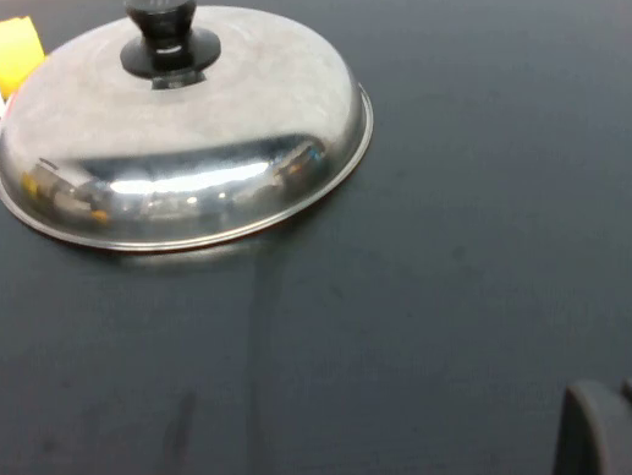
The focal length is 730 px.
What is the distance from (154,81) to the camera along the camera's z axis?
29.7cm

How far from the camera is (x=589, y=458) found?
0.321ft

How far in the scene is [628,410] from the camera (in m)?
0.10

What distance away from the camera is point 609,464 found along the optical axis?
0.293 ft

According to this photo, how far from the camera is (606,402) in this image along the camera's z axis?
105mm
